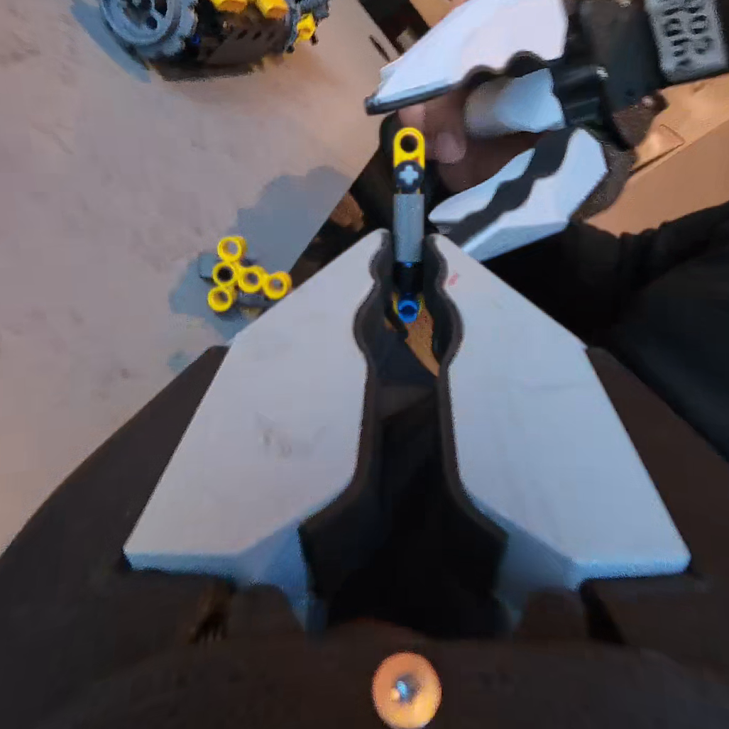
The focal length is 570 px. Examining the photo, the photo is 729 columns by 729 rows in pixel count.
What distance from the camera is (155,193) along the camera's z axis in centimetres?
19.5

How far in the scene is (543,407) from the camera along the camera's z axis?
0.083 m

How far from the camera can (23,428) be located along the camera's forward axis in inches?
5.09

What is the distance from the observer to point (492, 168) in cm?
25.9

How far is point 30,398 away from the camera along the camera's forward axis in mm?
133

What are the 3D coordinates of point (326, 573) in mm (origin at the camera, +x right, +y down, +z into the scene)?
(-4, 26, 78)

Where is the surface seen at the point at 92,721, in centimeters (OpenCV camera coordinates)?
(-2.2, 2.9, 5.4)

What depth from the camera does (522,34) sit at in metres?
0.177

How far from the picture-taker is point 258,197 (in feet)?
0.800

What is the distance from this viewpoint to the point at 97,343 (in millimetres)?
151

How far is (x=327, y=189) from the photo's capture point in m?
0.305

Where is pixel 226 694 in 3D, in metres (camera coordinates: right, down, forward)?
(-0.012, 0.028, 0.055)
